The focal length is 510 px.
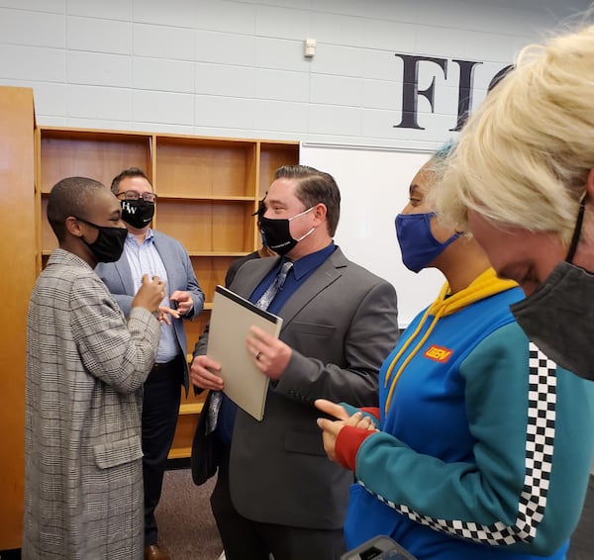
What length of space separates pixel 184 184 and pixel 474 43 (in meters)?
2.72

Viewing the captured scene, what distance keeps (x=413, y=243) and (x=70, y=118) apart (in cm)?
326

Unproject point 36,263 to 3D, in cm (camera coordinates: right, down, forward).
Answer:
(-139, -9, 272)

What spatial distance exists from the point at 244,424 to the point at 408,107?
3.41m

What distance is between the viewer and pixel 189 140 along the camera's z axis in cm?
371

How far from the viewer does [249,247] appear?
3.90m

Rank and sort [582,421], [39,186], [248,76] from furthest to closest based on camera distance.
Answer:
[248,76] > [39,186] > [582,421]

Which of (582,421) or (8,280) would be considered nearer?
(582,421)

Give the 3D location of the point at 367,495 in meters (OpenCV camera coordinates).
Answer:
(0.15, 0.47, 1.11)

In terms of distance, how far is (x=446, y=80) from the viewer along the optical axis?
433cm

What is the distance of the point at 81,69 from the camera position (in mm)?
3607

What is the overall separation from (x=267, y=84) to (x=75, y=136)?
147 cm

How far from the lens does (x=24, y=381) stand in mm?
2520

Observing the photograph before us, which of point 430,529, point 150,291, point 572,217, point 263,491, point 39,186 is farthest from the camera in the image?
point 39,186

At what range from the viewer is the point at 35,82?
3.53 metres

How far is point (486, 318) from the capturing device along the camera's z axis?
911mm

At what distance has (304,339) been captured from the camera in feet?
5.37

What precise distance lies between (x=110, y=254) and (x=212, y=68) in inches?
96.4

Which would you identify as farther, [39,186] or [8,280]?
[39,186]

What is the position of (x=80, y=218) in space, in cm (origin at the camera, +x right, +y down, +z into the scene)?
(-79, -23, 186)

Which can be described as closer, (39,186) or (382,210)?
(39,186)

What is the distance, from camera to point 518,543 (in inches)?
31.5

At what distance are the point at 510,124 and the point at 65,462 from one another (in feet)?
5.63
